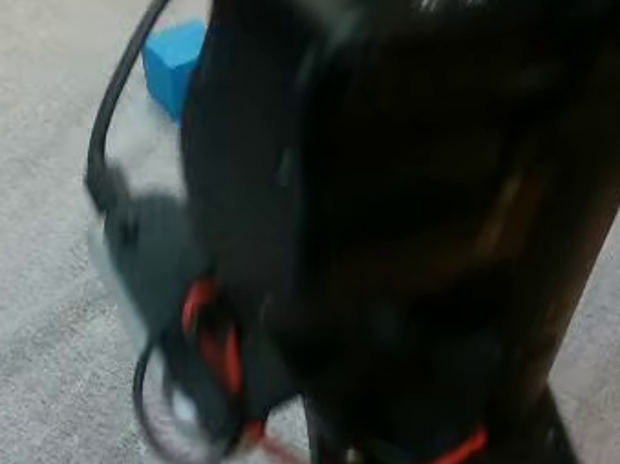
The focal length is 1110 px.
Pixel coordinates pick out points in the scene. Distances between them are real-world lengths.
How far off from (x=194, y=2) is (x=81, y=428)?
39.3 centimetres

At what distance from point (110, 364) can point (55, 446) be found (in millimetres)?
53

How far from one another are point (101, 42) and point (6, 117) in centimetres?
10.0

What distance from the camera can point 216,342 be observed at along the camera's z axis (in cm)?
29.7

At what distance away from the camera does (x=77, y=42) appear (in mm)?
780

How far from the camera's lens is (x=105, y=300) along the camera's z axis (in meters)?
0.595

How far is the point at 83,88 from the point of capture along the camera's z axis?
741mm

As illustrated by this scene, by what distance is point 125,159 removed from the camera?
0.689 meters

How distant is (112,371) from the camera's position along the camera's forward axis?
0.555 meters

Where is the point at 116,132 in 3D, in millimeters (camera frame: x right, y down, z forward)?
(-122, -63, 709)

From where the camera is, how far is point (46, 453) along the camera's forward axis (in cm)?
52.1

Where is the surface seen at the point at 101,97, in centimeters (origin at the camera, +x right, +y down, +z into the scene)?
(-13.6, -8.8, 73.6)

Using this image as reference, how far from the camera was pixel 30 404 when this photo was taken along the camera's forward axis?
54.2 centimetres

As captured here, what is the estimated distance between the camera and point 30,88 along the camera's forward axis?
0.740 metres

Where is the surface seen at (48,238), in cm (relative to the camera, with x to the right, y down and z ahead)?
(-14.8, 0.4, 63.3)
